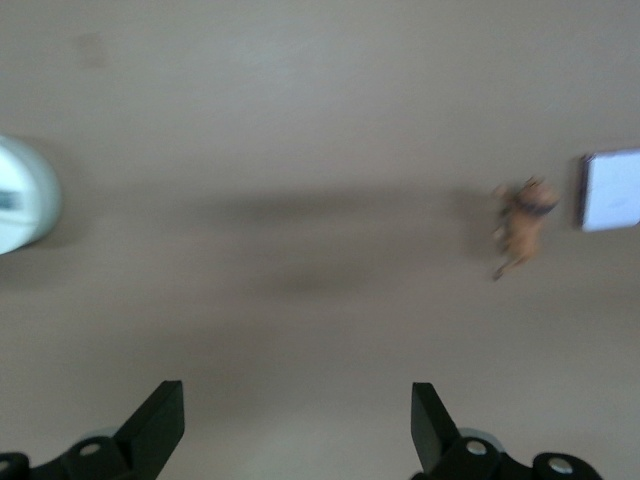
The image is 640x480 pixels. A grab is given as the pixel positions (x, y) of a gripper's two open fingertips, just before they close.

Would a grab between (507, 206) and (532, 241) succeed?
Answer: No

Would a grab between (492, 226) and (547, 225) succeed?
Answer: Yes

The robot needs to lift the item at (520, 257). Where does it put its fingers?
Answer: [[497, 226], [543, 222]]

